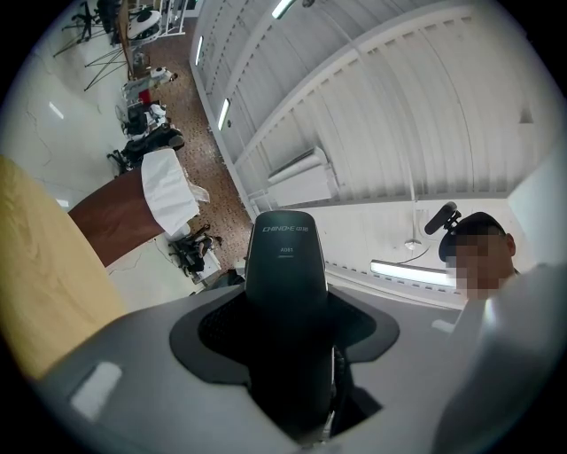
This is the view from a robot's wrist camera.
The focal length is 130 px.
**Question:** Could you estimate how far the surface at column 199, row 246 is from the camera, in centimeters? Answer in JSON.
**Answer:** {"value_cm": 266}

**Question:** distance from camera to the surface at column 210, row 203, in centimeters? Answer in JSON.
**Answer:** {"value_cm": 356}

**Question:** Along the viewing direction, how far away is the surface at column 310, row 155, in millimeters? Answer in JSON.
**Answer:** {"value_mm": 1659}

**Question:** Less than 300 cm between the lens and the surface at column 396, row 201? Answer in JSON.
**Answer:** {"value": true}

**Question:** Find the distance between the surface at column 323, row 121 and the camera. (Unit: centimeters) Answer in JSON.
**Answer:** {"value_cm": 155}

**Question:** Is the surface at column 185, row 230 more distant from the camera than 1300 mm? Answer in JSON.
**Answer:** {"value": true}

